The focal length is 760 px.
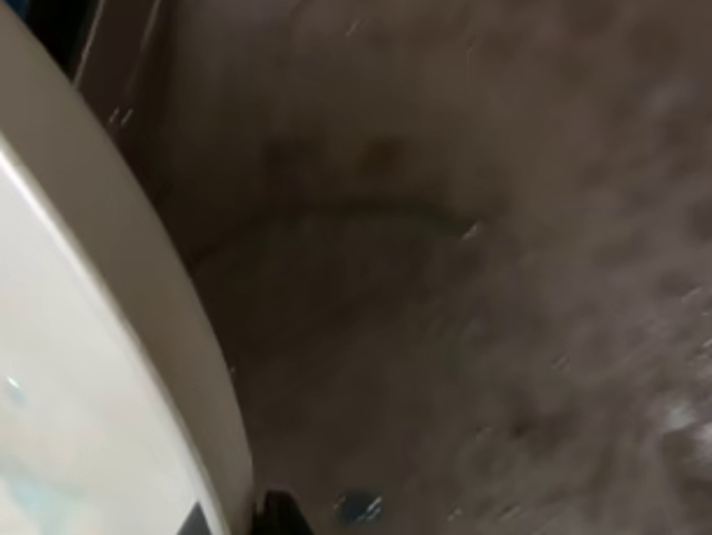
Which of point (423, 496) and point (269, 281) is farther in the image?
point (423, 496)

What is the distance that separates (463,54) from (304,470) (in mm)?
128

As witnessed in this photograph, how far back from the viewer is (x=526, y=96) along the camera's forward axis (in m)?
0.202

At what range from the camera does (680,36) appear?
0.199 meters

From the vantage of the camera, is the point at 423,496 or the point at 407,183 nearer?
the point at 407,183

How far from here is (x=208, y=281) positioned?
8.39 inches

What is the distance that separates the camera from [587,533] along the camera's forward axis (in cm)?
24.0

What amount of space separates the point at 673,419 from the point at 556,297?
0.164ft

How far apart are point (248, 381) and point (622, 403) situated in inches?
4.18

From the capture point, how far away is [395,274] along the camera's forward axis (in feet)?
0.706

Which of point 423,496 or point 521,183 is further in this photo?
point 423,496

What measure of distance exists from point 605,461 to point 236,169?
0.136 metres

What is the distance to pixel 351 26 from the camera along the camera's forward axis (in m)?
0.196

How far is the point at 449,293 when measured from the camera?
21.7 centimetres

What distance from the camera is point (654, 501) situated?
0.237 metres

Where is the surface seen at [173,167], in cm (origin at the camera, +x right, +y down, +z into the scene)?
(-5.0, -2.8, 20.4)

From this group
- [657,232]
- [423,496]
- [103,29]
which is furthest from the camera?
[423,496]

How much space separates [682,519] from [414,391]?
8.8cm

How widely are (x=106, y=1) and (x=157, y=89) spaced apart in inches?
1.04

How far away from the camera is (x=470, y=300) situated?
0.715 feet

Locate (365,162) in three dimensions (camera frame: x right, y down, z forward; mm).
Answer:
(2, -28, 206)

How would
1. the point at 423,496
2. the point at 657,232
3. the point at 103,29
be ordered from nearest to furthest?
1. the point at 103,29
2. the point at 657,232
3. the point at 423,496

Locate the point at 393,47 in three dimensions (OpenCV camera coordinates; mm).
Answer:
(9, -57, 198)
